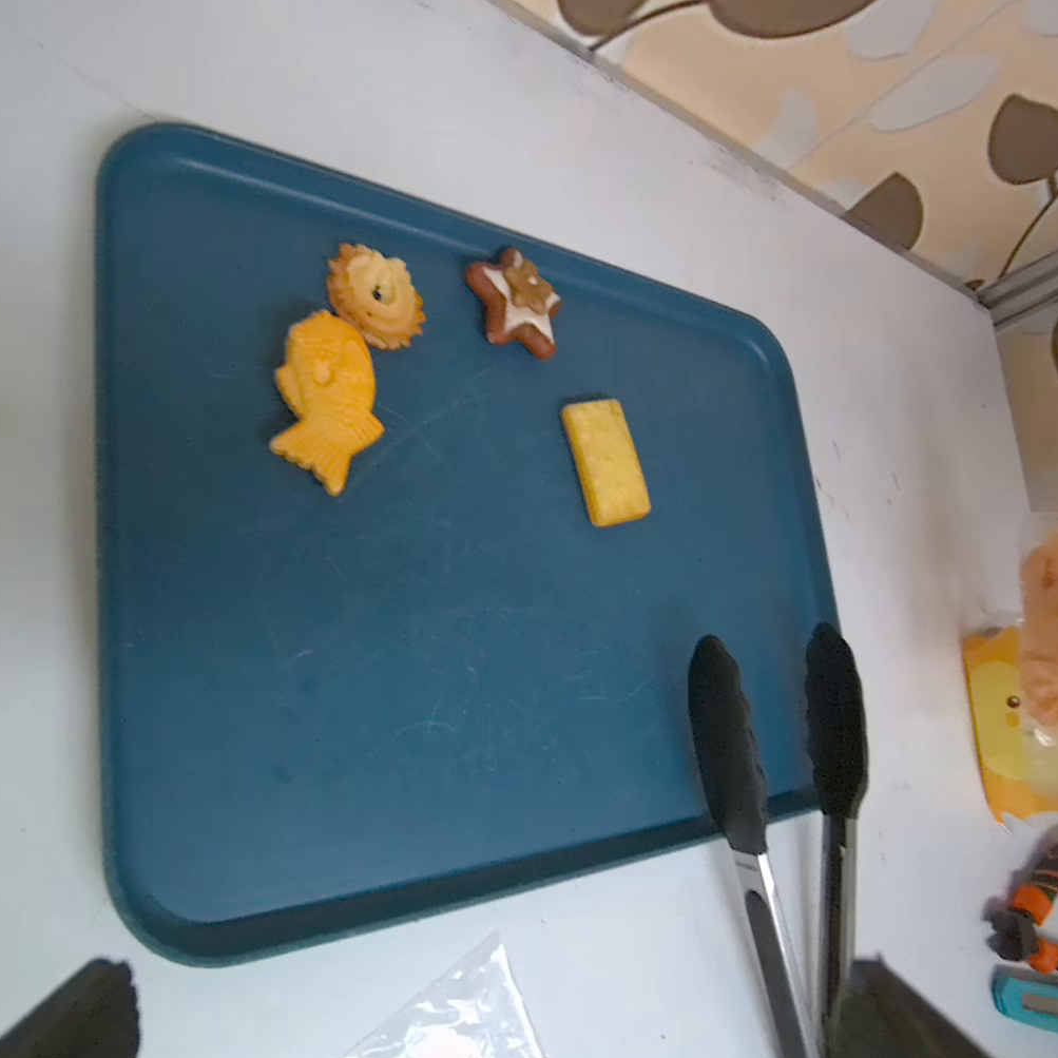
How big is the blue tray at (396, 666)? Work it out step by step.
True size ≈ 27.2 cm
Opposite edges: (460, 215), (471, 899)
Apparent size = √((471 - 460)² + (899 - 215)²) = 684 px
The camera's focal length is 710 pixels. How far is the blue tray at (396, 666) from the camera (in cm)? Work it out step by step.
Distance from the camera = focal length × true size / apparent size = 710 × 27.2 / 684 = 28.2 cm
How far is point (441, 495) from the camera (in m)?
0.290
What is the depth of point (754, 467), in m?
0.409
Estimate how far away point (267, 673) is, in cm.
24.0
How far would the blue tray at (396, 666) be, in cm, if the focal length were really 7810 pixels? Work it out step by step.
Distance from the camera = focal length × true size / apparent size = 7810 × 27.2 / 684 = 310.6 cm
